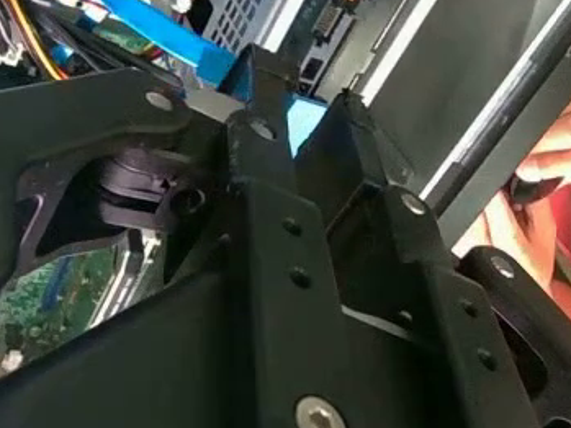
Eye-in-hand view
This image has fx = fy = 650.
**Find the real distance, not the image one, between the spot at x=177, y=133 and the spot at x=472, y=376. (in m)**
0.058 meters

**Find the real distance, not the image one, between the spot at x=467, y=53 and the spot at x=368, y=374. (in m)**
0.192 meters

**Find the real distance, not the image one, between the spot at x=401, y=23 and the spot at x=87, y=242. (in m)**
0.142 meters

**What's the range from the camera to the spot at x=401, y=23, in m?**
0.208 meters

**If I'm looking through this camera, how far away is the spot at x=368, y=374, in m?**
0.085 meters

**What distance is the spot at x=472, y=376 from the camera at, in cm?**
8.2 centimeters

